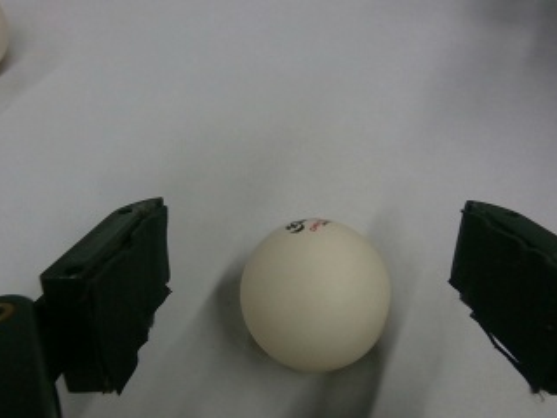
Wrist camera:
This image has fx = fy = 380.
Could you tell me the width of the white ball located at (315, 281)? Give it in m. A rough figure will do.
0.04
